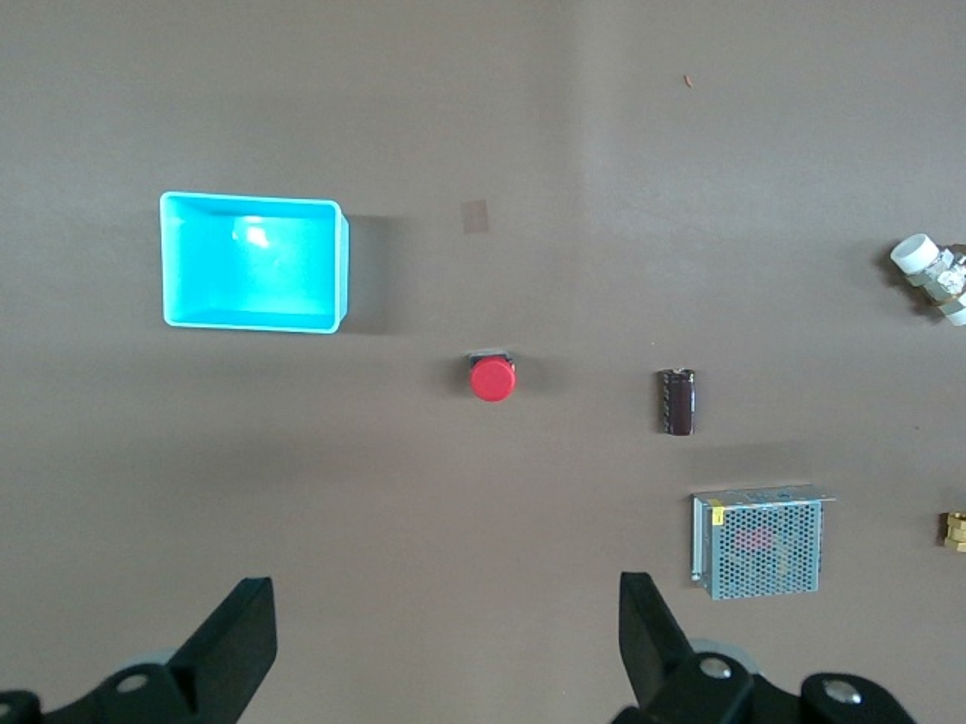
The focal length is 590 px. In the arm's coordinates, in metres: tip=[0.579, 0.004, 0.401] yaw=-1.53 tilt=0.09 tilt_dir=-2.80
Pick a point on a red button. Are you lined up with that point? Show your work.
Red button: at (491, 376)
Where the gripper would land: (466, 361)
Offset right in the image ~ 0.022 m
Offset up in the image ~ -0.002 m
Image right, in the arm's axes = (cos(yaw), sin(yaw)) = (cos(-1.53), sin(-1.53)) = (0.041, -0.999)
Image up, in the arm's axes = (-sin(yaw), cos(yaw)) = (0.999, 0.041)
Move = offset right * image right + offset up * image up = 0.022 * (0.041, -0.999) + (-0.002) * (0.999, 0.041) = (-0.001, -0.022) m
Target = tip + move = (0.579, 0.004) + (-0.001, -0.022) = (0.578, -0.018) m
Distance to move = sqrt((-0.001)**2 + (-0.022)**2) = 0.022 m
Lined up (within 0.02 m)? 0.022 >= 0.02, so no
